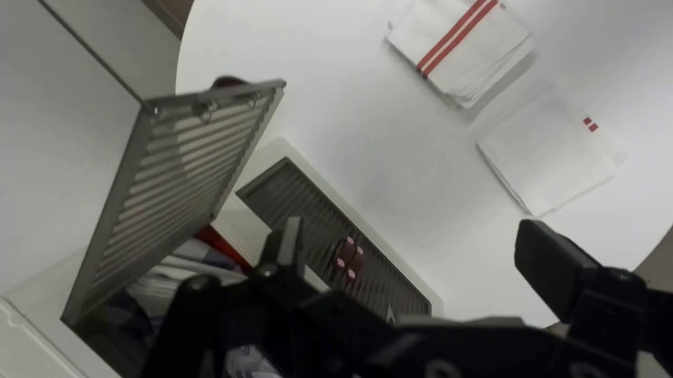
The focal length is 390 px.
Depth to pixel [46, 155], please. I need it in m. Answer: 0.814 m or so.
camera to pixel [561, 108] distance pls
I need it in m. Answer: Roughly 0.615 m.
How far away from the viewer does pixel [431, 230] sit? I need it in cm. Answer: 74.2 cm, roughly.
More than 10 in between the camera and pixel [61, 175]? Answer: Yes
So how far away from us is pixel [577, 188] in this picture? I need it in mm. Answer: Looks like 643 mm.
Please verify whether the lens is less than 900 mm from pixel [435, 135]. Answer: Yes
